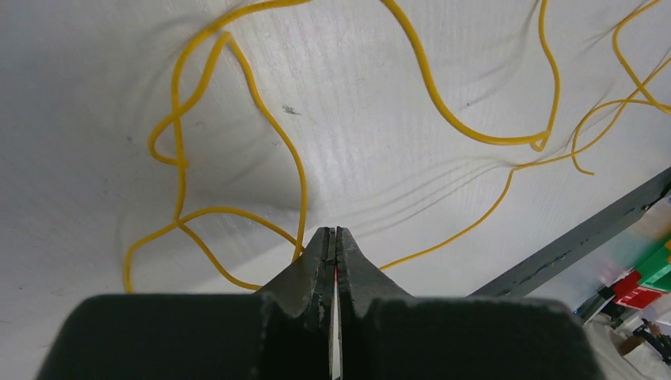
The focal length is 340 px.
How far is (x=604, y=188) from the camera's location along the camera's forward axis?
0.337 metres

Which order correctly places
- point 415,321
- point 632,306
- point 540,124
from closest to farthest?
point 415,321, point 540,124, point 632,306

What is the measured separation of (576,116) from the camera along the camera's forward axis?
22.2cm

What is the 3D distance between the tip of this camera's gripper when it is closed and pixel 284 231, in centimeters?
2.7

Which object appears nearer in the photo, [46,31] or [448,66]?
[46,31]

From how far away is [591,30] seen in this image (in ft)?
0.568

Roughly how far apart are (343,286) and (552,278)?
20.28 inches

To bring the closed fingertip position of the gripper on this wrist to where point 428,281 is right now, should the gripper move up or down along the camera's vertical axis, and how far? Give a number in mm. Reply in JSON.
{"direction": "down", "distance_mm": 58}

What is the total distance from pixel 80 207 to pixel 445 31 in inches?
5.72

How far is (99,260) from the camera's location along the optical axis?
12.6 centimetres

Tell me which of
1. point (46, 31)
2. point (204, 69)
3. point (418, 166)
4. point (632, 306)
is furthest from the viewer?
point (632, 306)

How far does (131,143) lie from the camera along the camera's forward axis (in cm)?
10.5

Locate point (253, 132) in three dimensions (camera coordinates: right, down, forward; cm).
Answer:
(-3.1, -2.0, 12.2)

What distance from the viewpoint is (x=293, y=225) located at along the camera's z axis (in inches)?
6.34

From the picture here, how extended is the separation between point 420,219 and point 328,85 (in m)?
0.117

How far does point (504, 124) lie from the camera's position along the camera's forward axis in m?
0.189

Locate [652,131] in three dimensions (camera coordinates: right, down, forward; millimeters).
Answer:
(283, -50, 301)

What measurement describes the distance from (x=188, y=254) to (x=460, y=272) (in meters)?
0.236

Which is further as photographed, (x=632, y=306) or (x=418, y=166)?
(x=632, y=306)

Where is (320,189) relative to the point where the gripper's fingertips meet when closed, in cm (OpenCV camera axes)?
(-0.7, -1.8, 0.5)

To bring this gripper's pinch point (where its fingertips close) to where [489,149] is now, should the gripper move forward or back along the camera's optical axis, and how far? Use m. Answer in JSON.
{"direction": "forward", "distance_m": 0.048}

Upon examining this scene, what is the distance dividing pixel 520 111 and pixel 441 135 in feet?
0.181

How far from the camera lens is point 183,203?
0.127 m

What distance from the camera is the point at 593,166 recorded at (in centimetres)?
28.9

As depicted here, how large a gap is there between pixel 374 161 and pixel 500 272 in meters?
0.263

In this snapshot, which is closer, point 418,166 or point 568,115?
point 418,166

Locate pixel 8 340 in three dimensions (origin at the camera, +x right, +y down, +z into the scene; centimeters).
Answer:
(-12.9, 6.0, 13.0)
